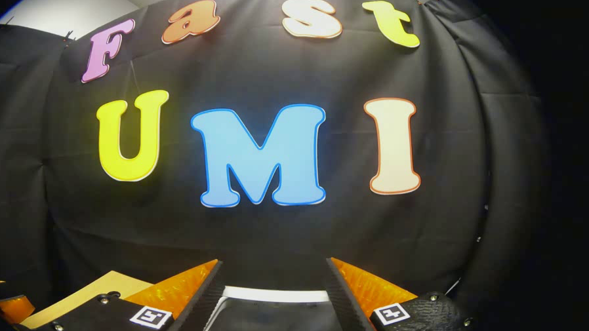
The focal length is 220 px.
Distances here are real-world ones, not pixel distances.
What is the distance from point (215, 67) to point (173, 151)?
28.7cm

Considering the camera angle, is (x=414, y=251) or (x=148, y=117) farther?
(x=414, y=251)

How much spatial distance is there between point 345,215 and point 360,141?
223 mm

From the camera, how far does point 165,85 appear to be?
0.479 meters

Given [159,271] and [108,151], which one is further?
[159,271]

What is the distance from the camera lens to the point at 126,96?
18.18 inches

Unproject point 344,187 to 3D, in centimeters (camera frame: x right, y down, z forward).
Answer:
(12.9, 6.4, 52.9)

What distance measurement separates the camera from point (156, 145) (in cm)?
48.9

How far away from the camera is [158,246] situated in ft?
1.688

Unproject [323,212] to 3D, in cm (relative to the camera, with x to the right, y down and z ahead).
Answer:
(7.8, 13.7, 53.2)

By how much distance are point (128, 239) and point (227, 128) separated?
550 mm

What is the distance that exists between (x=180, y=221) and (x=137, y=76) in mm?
534

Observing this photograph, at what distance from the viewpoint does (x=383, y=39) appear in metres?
0.504

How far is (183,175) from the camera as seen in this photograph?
0.506 metres

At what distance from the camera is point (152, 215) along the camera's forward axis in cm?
50.7

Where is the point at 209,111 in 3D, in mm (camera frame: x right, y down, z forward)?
(-217, -161, 497)

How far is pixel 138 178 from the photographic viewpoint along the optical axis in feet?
1.602

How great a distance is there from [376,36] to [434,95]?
0.272 meters

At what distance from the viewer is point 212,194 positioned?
0.515 m

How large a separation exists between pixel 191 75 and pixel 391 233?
2.513ft
